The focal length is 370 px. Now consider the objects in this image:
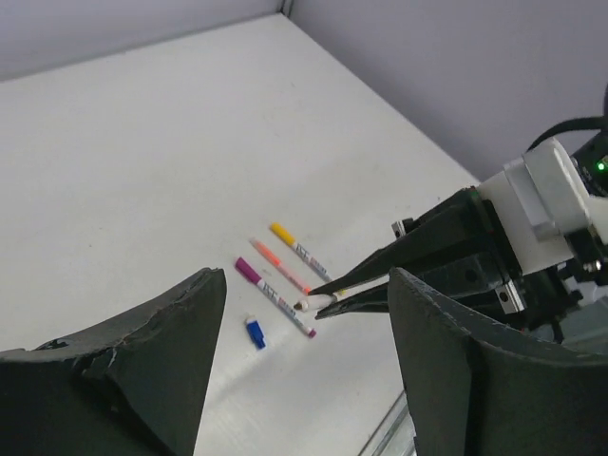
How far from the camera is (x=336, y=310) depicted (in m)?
0.260

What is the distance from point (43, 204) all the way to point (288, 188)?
33.0 cm

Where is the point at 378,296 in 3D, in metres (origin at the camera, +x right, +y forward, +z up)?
(0.050, 0.250, -0.044)

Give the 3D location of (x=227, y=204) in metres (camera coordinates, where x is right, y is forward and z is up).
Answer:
(-0.112, 0.542, 0.039)

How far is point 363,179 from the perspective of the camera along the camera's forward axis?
65.4cm

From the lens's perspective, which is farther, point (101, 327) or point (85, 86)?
point (85, 86)

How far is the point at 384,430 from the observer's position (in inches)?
17.51

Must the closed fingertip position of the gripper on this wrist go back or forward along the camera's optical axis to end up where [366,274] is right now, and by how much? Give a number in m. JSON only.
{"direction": "forward", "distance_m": 0.106}

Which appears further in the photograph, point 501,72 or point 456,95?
point 456,95

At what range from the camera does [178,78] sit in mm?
647

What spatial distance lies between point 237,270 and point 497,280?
1.140 feet

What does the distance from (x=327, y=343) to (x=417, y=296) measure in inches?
15.32

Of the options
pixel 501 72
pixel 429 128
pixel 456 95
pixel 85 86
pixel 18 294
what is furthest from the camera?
pixel 429 128

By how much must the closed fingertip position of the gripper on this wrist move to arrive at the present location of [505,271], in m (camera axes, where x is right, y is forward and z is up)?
(0.114, 0.059, -0.004)

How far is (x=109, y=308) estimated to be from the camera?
0.422 metres

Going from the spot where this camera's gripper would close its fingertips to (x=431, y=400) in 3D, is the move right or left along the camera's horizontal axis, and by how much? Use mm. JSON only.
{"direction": "right", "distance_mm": 33}

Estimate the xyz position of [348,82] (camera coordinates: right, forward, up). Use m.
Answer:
(0.094, 0.796, 0.321)

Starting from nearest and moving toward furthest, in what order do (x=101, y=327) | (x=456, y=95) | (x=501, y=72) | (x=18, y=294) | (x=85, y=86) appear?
1. (x=101, y=327)
2. (x=18, y=294)
3. (x=85, y=86)
4. (x=501, y=72)
5. (x=456, y=95)

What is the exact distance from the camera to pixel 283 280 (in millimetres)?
506

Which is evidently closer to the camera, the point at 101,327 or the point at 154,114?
the point at 101,327

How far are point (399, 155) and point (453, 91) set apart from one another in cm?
17.7

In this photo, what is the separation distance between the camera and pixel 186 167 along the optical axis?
1.819 ft

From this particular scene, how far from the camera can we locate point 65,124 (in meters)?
0.529

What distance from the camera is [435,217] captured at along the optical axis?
0.230 metres

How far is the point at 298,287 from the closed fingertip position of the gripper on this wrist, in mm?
361

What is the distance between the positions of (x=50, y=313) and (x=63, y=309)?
0.039 feet

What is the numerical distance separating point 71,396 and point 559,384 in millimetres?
68
